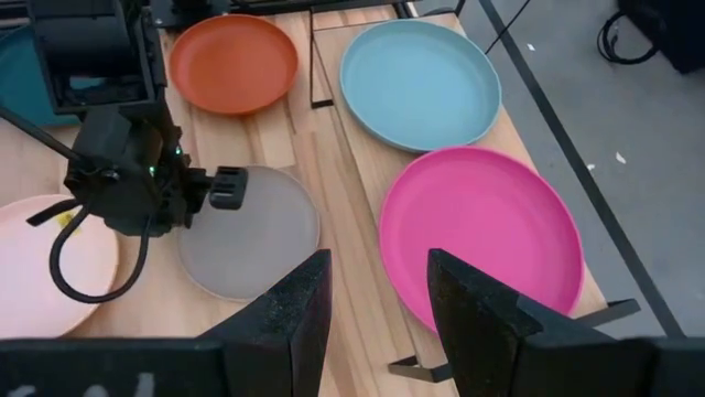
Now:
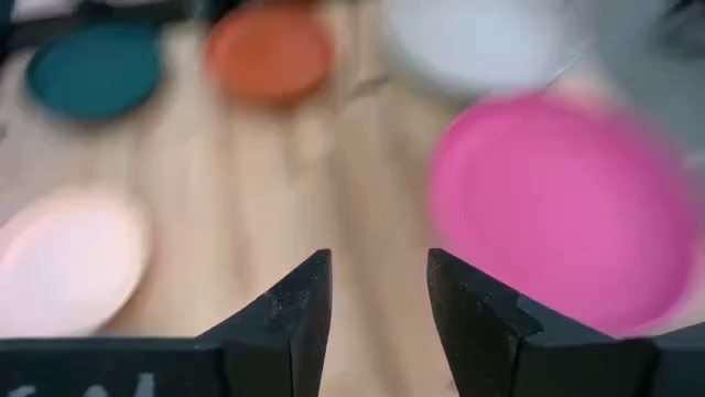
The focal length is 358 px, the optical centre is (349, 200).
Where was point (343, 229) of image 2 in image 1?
[299, 237]
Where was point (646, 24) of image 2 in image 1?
[582, 35]
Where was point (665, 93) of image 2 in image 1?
[594, 100]
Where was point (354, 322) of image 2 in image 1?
hidden
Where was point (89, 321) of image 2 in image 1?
[61, 323]
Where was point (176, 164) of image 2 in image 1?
hidden
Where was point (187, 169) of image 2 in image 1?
hidden
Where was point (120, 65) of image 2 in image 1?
hidden
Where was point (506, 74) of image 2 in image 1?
[439, 116]
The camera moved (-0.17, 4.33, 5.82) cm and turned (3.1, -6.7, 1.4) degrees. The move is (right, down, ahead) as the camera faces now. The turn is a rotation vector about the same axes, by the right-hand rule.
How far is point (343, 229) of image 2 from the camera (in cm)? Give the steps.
Match in image 1: (299, 237)
Lens distortion: small
Corrected for the turn = (299, 237) rotated by (-3.1, 6.7, -1.4) degrees = (342, 257)
Disparity in y = 257 − 229 = 28 px
Pixels from centre = 257 − 200 = 57 px
Depth = (focal length × move down − pixels from centre × move ahead) ÷ disparity = (358 × 4.33 − 57 × 5.82) ÷ 28 = (1550.14 − 331.74) ÷ 28 = 1218.4 ÷ 28 = 43.5 cm
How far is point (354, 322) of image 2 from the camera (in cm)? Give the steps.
Match in image 1: hidden, so can't triangulate
Estimated depth ≈ 39.1 cm
